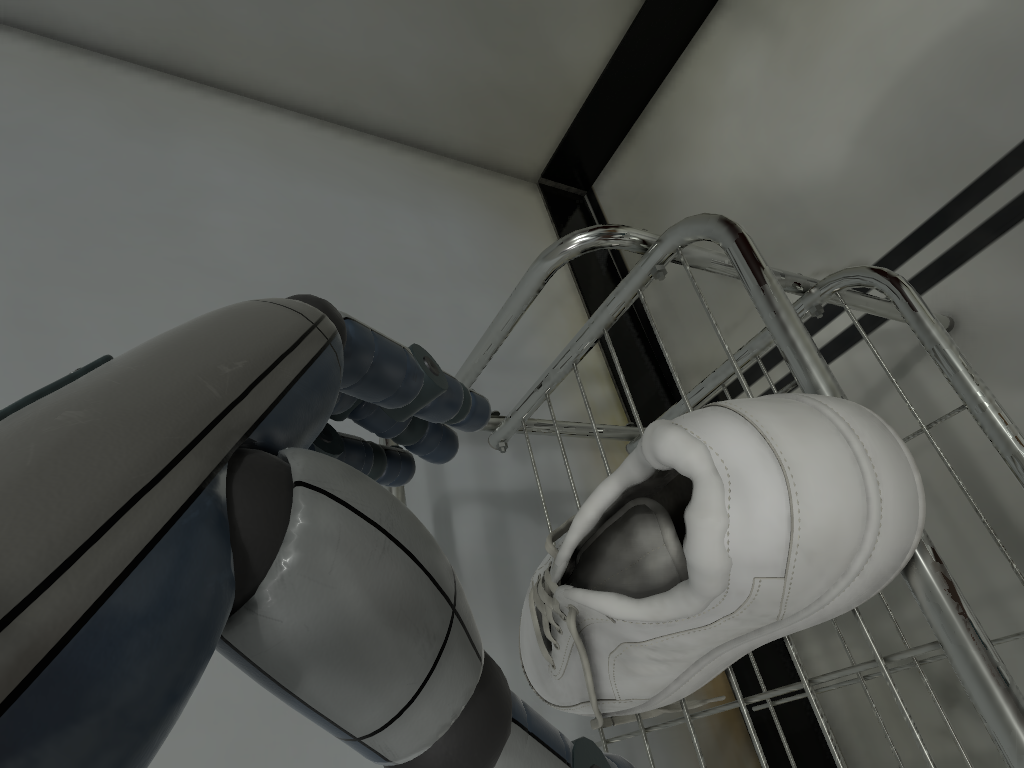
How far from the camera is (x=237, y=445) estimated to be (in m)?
0.080

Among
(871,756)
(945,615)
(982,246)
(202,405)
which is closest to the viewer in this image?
(202,405)

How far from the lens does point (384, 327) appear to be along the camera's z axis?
28.42 inches

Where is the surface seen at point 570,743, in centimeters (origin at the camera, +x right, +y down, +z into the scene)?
(1.1, 6.5, 11.3)

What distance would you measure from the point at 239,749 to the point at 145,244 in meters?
0.485

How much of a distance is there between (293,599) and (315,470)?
0.054 feet

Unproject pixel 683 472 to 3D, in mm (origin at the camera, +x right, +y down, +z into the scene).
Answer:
(62, 32, 225)

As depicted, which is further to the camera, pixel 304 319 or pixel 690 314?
pixel 690 314

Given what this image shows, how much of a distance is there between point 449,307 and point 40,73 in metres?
0.535

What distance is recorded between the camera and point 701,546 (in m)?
0.211

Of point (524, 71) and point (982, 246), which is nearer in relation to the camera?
point (982, 246)

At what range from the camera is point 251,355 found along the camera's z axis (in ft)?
0.307

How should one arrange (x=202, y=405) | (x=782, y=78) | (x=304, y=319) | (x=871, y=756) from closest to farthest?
(x=202, y=405) < (x=304, y=319) < (x=871, y=756) < (x=782, y=78)

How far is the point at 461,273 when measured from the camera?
2.781 ft

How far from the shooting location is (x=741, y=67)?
838mm

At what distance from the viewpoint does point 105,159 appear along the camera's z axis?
0.682m

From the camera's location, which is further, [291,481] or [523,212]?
[523,212]

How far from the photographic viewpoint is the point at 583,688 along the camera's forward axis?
1.054 ft

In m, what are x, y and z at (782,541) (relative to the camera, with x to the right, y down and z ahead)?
(0.092, 0.053, 0.211)

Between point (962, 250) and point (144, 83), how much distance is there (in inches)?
37.06

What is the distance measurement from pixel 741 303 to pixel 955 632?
2.035 ft

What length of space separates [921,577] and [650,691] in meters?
0.140

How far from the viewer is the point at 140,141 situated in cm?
72.2
